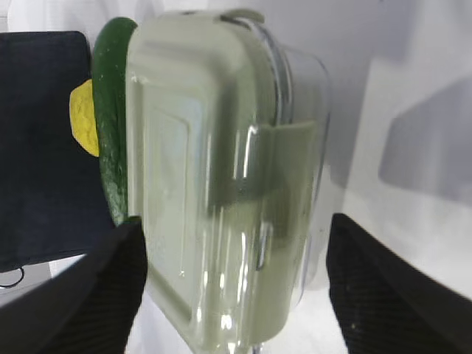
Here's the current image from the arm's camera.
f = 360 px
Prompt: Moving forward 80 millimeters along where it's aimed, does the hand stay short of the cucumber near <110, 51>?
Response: Yes

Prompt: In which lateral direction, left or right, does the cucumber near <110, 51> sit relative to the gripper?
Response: Left

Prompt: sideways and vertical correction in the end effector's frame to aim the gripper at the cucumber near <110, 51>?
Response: Left 82 millimeters, then up 39 millimeters

